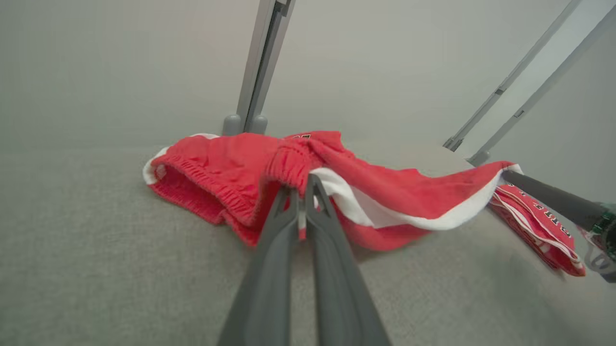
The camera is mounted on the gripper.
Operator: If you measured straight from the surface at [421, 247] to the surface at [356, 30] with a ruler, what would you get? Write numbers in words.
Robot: forty-eight centimetres
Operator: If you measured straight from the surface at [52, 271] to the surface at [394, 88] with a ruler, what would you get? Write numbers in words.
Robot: seventy-eight centimetres
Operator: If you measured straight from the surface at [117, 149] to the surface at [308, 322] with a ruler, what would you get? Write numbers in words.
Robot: twenty-four centimetres
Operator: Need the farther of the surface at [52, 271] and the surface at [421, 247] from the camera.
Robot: the surface at [421, 247]
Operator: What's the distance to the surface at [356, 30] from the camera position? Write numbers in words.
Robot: fifty-three centimetres
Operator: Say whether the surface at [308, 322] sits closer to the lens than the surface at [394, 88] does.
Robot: yes
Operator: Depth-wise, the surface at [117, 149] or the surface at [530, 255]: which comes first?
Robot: the surface at [117, 149]
